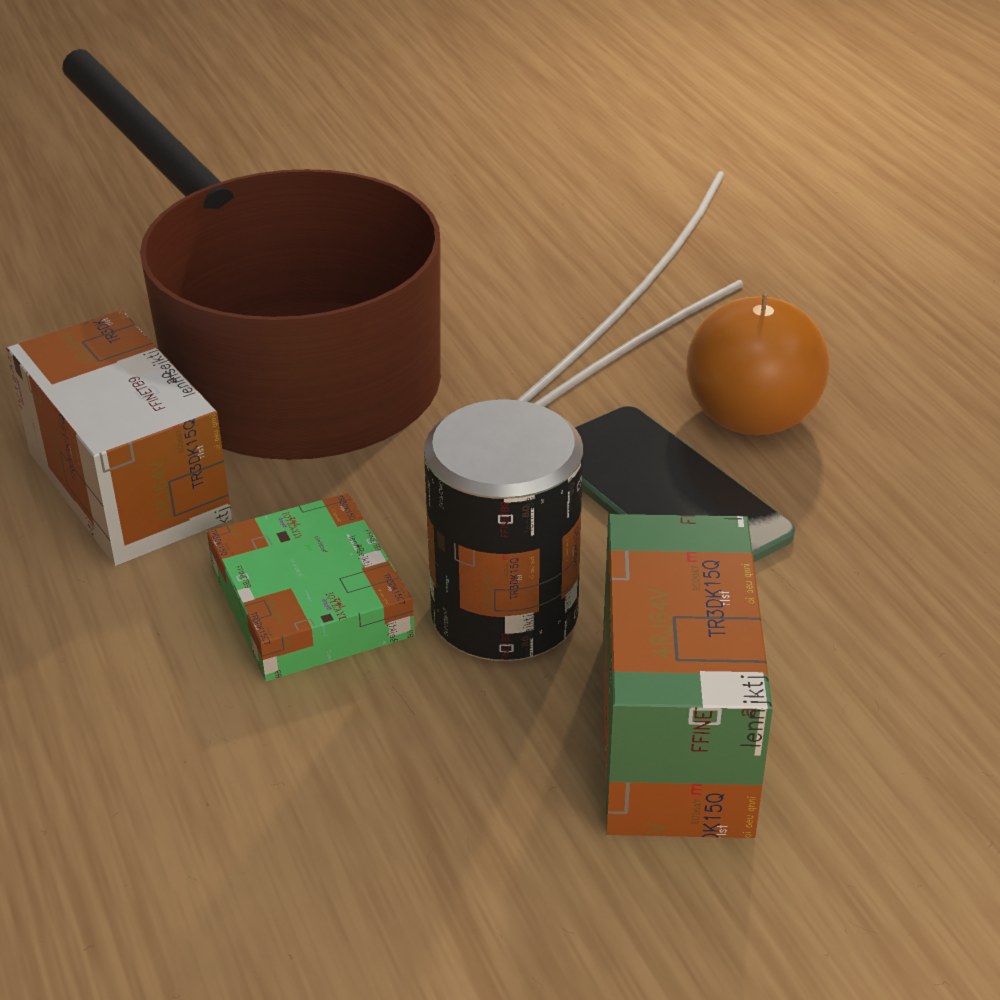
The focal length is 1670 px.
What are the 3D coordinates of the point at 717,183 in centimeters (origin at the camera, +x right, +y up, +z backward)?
(15.5, 22.5, -119.1)

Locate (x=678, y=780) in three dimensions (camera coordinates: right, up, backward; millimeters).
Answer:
(76, -119, -709)

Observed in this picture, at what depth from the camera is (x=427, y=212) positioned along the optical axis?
97.6cm

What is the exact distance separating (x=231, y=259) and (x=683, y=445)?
30.9cm

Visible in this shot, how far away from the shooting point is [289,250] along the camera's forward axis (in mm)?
1048

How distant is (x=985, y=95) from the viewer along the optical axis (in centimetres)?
131.0

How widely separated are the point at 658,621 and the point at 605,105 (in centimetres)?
68.2

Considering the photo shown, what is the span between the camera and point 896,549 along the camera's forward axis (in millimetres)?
883

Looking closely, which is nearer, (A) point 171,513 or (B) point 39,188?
(A) point 171,513

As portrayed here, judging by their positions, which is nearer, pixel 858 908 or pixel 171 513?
pixel 858 908

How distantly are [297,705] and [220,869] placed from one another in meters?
0.101

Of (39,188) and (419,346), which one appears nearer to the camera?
(419,346)

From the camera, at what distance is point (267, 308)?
106.6 centimetres

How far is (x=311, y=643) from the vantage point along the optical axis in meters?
0.806

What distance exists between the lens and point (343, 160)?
1.232 meters

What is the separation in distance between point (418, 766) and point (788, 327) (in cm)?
33.1

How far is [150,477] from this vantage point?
85.8 centimetres
